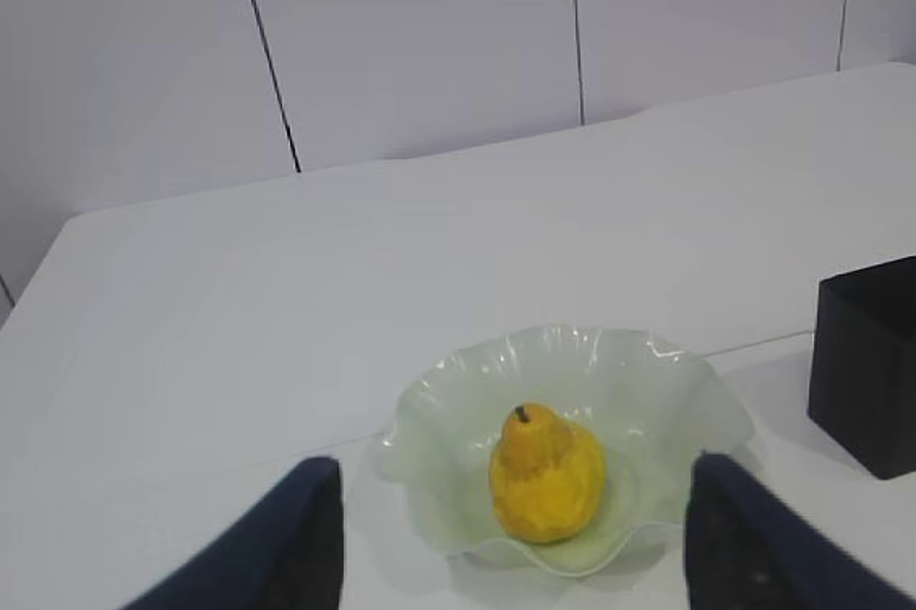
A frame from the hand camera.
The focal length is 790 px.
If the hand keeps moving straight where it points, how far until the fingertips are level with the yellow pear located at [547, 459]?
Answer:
27.2 centimeters in the pointing direction.
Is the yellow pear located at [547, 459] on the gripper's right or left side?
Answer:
Pretty sure it's right.
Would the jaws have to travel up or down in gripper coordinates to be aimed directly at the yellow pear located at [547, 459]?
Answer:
The gripper should go down.
